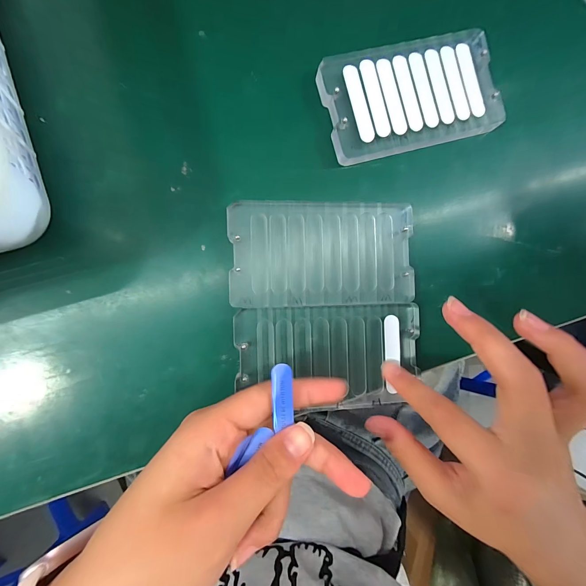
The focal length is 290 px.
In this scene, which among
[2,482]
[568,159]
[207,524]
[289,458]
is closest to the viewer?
[207,524]

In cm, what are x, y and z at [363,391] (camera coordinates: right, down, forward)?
(4.6, 6.5, 19.1)

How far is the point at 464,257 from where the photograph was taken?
0.215 metres

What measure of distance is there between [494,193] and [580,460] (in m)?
0.594

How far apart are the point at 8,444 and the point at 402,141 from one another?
1.044 feet

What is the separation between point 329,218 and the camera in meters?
0.190

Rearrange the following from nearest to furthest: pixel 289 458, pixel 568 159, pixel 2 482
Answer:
1. pixel 289 458
2. pixel 2 482
3. pixel 568 159

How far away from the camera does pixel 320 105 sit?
0.665 feet

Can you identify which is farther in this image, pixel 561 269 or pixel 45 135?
pixel 561 269

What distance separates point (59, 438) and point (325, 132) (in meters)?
0.269

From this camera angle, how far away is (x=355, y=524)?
10.69 inches

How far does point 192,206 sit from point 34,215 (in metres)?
0.083

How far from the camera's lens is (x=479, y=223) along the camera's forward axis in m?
0.215

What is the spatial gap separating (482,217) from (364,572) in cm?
29.7

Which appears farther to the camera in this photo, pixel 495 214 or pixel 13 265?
pixel 495 214

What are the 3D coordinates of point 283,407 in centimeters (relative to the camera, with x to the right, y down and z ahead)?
(-0.5, 5.7, 14.4)

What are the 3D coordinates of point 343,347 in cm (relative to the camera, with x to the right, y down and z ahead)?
(3.4, 3.6, 19.2)

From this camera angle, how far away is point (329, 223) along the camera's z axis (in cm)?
19.0

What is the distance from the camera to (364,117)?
0.194m

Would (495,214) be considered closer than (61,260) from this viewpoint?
No

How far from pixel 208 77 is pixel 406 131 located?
0.139m

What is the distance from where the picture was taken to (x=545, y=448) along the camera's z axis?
0.139 metres

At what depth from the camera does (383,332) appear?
0.635 feet
